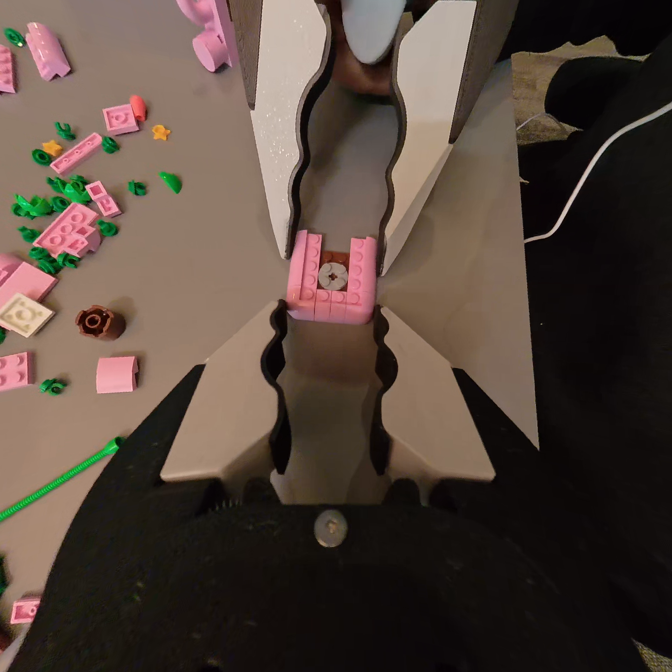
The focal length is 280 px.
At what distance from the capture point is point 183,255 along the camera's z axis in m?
0.16

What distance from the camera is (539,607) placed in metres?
0.04

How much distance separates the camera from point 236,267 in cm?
15.6

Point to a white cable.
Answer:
(581, 182)

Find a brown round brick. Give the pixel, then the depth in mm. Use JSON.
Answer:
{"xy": [100, 322], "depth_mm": 135}

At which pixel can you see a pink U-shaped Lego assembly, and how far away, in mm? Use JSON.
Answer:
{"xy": [358, 269], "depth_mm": 153}

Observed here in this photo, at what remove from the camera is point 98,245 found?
154 mm

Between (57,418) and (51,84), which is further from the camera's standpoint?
(51,84)

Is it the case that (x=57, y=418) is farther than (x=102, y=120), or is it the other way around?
(x=102, y=120)

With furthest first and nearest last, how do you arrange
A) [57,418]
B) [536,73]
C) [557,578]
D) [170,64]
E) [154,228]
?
[536,73]
[170,64]
[154,228]
[57,418]
[557,578]

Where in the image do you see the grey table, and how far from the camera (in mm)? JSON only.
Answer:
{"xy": [218, 291], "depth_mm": 153}

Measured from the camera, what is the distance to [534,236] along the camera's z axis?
0.17m

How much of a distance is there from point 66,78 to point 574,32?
33.4cm

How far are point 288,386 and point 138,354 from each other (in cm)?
7.8

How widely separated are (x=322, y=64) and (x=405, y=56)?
1.23 inches

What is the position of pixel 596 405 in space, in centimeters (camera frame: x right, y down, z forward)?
(12.7, 3.4, 13.7)

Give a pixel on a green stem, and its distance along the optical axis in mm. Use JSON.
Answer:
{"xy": [62, 480], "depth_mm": 126}

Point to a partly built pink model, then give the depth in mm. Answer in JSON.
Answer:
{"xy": [214, 47], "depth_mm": 170}

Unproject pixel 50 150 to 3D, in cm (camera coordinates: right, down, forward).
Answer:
(-16.2, -10.6, 16.1)

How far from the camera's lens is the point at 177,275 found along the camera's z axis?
0.503 feet

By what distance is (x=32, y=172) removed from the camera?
0.527 feet

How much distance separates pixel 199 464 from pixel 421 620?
51mm

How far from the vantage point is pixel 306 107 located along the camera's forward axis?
4.70 inches
